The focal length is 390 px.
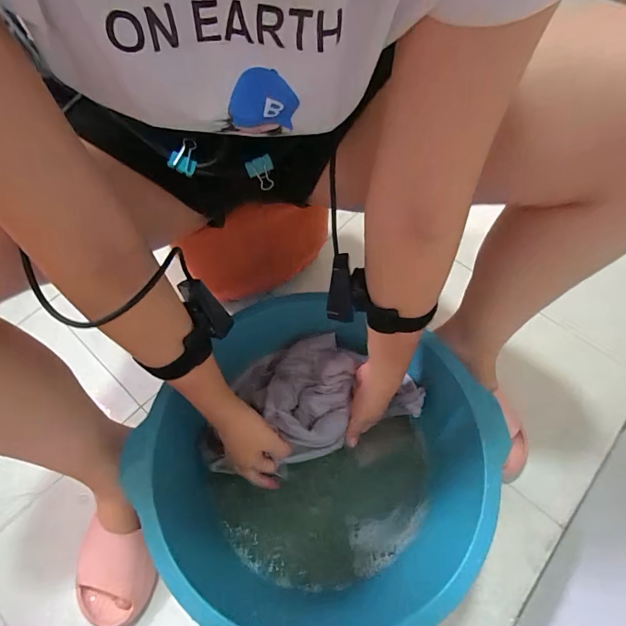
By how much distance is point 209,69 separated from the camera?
0.756 ft

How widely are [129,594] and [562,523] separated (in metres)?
0.588

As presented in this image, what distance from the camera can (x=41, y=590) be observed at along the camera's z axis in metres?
0.503

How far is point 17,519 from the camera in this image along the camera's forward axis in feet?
1.784

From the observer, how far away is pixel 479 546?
0.376 meters

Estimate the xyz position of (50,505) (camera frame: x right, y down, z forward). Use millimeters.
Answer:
(-384, 284, 553)

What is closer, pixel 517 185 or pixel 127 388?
pixel 517 185

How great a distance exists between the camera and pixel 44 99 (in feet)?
0.789

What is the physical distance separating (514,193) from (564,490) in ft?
1.478

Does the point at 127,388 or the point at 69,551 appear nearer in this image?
the point at 69,551

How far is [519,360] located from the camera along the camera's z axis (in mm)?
647

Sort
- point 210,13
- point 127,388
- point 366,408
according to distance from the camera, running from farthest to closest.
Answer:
1. point 127,388
2. point 366,408
3. point 210,13

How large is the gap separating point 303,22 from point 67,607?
697mm

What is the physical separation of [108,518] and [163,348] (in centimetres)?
27.4

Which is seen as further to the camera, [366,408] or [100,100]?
[366,408]

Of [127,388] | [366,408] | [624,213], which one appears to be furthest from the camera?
[127,388]

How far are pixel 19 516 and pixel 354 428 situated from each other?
0.501 m

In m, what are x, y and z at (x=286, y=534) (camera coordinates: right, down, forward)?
(-0.036, 0.301, 0.509)

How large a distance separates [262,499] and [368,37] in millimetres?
523

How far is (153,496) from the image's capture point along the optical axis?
1.326 ft

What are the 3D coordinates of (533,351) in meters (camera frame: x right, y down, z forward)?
(0.374, 0.068, 0.658)

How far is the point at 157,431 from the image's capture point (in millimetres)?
445

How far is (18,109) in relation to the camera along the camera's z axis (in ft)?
0.764
